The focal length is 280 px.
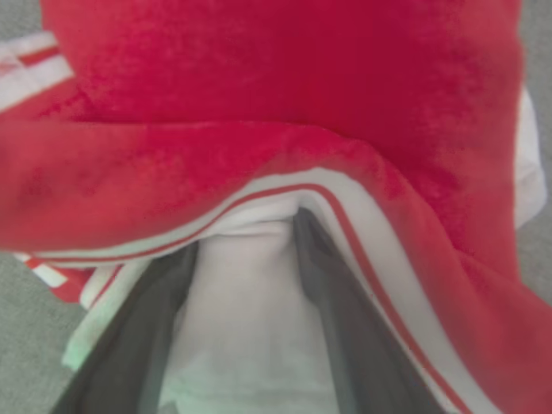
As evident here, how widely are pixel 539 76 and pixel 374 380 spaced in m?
0.12

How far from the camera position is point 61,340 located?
10.7 centimetres

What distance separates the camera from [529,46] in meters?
0.10

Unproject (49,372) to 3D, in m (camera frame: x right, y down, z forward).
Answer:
(-0.094, 0.069, 0.109)

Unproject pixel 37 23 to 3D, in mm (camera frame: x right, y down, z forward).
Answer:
(-94, -72, 99)

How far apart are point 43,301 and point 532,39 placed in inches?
8.22

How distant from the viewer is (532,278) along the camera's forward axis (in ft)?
0.34

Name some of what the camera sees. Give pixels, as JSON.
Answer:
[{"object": "garment", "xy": [263, 75]}]

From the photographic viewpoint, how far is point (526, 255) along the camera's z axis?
101 mm

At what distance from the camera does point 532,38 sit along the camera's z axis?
0.316ft

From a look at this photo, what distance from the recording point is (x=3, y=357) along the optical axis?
0.11m

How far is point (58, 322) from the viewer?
10.7 cm

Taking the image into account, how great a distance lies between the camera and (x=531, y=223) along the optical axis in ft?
0.33
